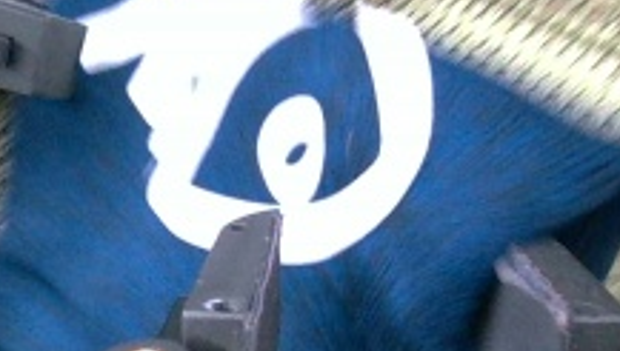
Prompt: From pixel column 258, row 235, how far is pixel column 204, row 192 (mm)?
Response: 96

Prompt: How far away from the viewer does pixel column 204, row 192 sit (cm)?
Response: 18.6

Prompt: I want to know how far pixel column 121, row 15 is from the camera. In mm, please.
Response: 203

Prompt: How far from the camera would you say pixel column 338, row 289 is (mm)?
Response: 134

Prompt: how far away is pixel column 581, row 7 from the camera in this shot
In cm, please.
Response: 31.9

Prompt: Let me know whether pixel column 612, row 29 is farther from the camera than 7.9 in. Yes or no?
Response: yes

